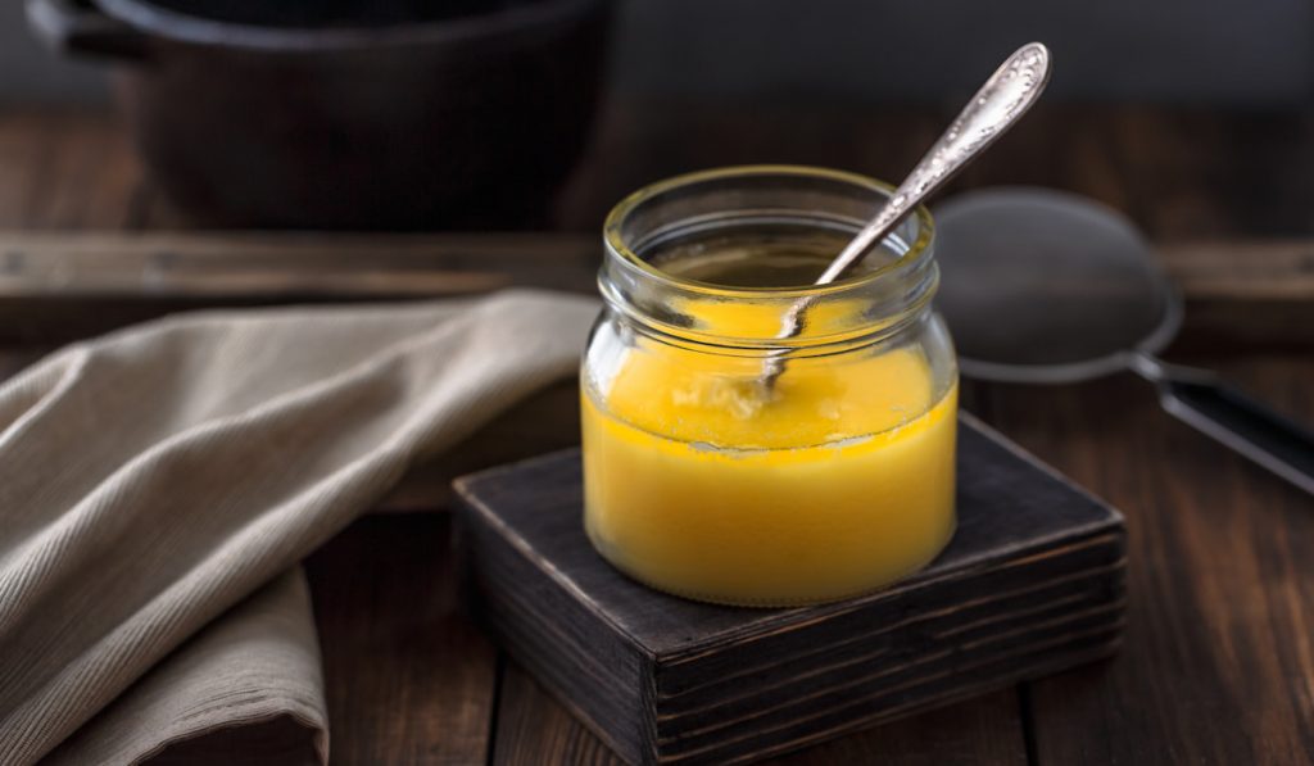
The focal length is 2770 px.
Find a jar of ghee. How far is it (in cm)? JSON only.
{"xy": [743, 434], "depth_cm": 57.6}
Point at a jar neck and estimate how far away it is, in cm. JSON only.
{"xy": [764, 308], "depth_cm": 57.2}
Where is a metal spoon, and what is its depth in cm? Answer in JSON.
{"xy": [937, 168], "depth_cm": 57.7}
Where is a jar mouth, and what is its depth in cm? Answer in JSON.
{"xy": [761, 293], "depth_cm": 56.5}
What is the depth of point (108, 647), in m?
0.600
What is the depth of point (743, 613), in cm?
59.0
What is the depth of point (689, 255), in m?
0.623
